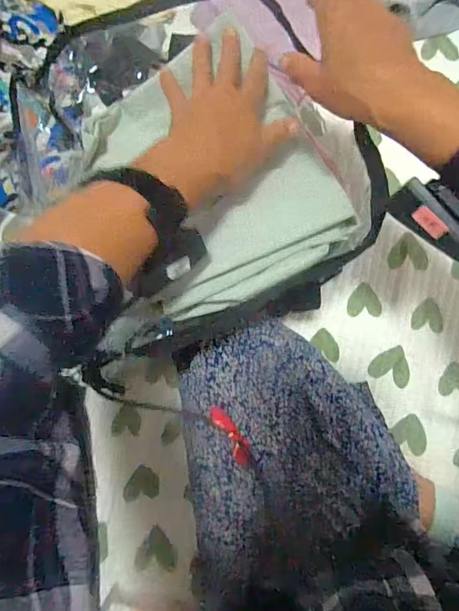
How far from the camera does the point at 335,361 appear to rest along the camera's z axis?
21.75 inches

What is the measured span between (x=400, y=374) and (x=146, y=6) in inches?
20.81

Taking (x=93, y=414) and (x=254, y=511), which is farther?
(x=93, y=414)

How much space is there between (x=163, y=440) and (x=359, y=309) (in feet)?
1.023

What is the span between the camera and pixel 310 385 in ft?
1.479

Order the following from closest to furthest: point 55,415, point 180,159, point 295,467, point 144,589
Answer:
point 55,415 → point 180,159 → point 295,467 → point 144,589

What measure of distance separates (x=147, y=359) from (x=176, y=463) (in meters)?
0.144

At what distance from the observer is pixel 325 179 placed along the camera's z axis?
40.6cm

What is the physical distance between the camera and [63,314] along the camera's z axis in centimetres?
21.9

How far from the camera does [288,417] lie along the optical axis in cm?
43.1

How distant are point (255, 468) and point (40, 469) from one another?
0.940ft

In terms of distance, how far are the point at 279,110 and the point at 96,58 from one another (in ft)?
0.670

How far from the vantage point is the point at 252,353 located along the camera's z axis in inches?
17.56

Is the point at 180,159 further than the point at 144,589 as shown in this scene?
No

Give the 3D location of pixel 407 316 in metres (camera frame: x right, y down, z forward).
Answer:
(0.232, 0.014, 0.540)

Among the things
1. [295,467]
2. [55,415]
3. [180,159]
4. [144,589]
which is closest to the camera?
[55,415]

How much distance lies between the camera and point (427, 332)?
536 millimetres

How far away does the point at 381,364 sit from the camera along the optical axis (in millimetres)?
544

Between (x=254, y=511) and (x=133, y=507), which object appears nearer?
(x=254, y=511)

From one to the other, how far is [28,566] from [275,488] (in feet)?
1.017

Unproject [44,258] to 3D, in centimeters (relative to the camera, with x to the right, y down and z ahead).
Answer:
(-9.6, -2.4, 21.8)

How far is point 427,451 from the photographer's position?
0.534 metres

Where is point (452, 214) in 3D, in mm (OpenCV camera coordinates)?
(156, -63, 284)
